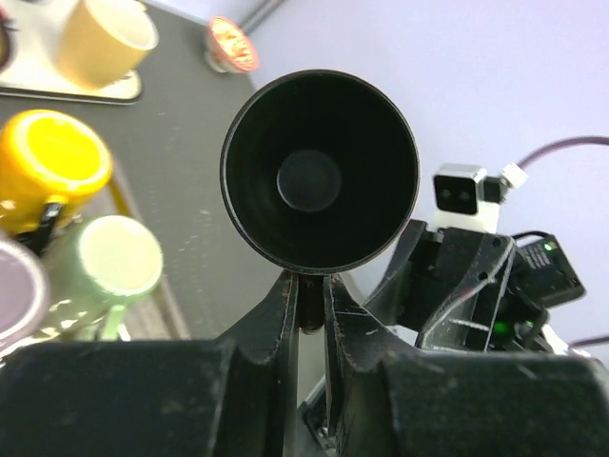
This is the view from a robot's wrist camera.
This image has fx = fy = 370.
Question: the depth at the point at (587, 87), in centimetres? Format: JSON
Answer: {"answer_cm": 62.8}

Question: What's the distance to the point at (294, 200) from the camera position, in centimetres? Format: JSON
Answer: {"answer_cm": 15.4}

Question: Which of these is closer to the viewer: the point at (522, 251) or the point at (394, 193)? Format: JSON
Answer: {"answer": "point at (394, 193)"}

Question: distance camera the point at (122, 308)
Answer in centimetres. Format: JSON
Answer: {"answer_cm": 30.2}

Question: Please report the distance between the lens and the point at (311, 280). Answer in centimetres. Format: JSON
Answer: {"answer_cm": 13.5}

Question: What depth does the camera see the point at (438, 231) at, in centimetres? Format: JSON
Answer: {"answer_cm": 35.7}

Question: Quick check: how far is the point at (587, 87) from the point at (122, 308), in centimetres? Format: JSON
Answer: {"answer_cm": 77.2}

